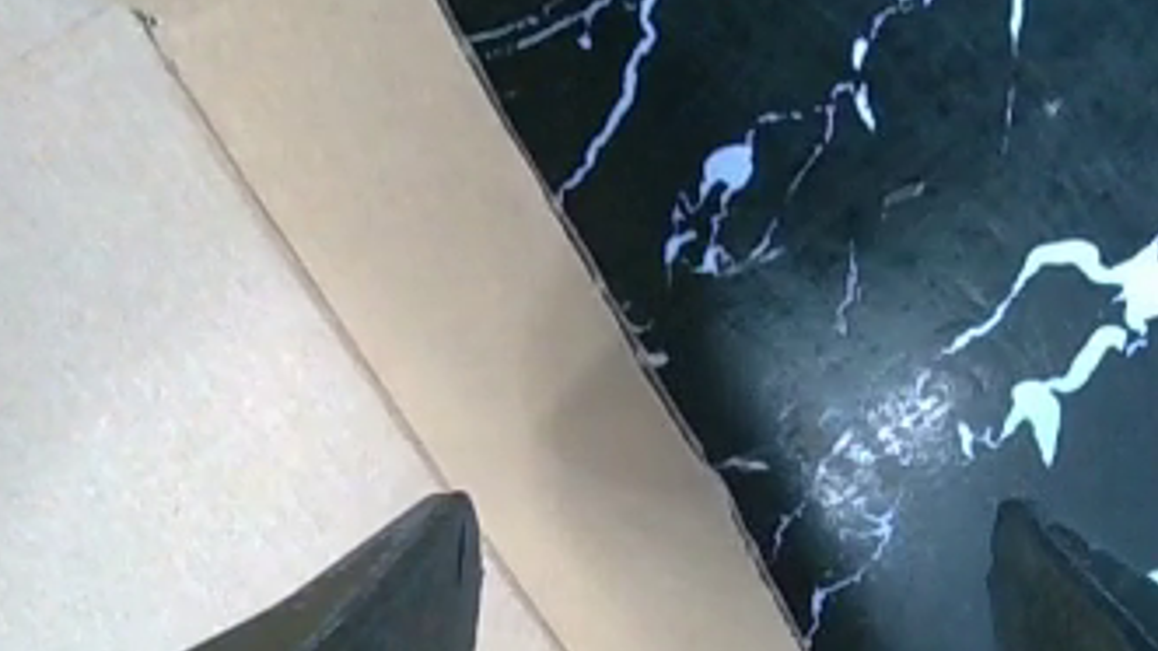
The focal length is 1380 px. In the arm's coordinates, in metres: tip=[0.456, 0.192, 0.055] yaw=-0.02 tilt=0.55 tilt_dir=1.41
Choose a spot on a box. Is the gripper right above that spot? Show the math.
Box: at (75, 99)
Where the gripper would land: (704, 383)
Error right in the picture: about -0.078 m
Error up in the picture: about 0.040 m
Picture right, in the arm's axes = (cos(yaw), sin(yaw)) = (cos(-0.02), sin(-0.02)) = (1.000, -0.020)
Picture up, in the arm's axes = (-sin(yaw), cos(yaw)) = (0.020, 1.000)
Move = error right * picture right + error up * picture up = -0.078 * (1.000, -0.020) + 0.040 * (0.020, 1.000) = (-0.077, 0.042) m
Target = tip + move = (0.456, 0.192) + (-0.077, 0.042) = (0.379, 0.234) m
Length of the move = sqrt((-0.077)^2 + 0.042^2) = 0.088 m
Lined up (within 0.02 m)? 0.088 >= 0.02, so no
